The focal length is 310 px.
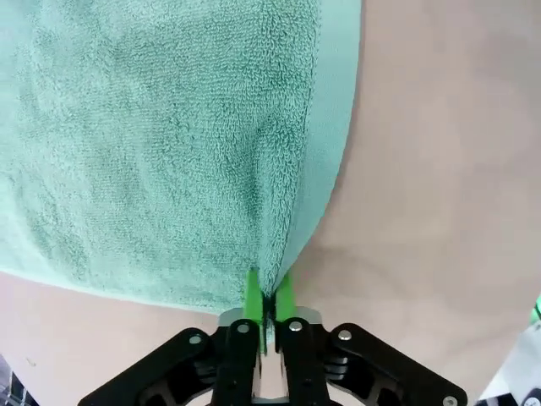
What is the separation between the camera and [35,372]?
0.900 feet

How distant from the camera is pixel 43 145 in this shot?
14.6 cm

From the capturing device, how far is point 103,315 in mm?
192

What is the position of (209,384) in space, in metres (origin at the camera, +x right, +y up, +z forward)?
(-0.022, -0.064, 0.098)

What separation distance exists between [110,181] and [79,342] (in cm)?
16.8

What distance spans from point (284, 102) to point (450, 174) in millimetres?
84

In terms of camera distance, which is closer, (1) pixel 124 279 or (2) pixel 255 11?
(2) pixel 255 11

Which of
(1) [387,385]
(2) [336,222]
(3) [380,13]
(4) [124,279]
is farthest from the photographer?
(4) [124,279]

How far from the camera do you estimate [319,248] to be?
0.491 ft

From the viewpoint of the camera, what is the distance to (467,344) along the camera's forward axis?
166mm

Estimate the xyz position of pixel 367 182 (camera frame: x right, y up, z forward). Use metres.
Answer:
(0.044, 0.012, 0.134)

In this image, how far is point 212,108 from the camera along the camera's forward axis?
129 millimetres

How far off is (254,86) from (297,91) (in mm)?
18

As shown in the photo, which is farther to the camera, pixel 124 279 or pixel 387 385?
pixel 124 279

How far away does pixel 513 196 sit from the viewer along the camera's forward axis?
12.5 cm

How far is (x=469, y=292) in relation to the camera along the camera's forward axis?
0.492 feet

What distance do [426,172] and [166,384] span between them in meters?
0.136

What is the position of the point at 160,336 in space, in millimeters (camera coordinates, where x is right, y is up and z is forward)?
(-76, -88, 191)

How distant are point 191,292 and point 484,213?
16.8 centimetres

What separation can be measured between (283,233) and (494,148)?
112 millimetres

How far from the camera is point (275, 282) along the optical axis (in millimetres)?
137

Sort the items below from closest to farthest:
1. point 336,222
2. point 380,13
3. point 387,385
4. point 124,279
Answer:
1. point 387,385
2. point 380,13
3. point 336,222
4. point 124,279

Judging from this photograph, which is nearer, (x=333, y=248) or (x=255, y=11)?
(x=255, y=11)
